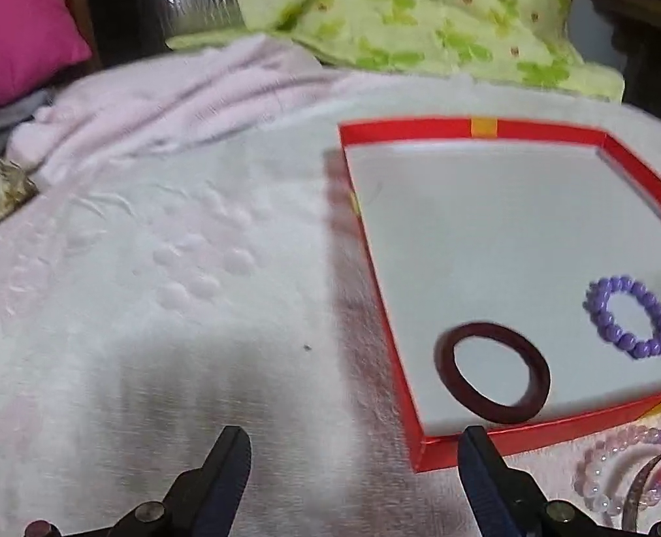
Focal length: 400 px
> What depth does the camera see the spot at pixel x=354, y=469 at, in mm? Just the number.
145
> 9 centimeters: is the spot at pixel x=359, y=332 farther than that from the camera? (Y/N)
Y
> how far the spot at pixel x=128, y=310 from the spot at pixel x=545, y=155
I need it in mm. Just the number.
352
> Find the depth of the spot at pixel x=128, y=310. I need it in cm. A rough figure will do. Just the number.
22
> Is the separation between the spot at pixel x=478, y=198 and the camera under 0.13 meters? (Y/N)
N
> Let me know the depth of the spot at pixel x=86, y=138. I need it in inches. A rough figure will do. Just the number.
17
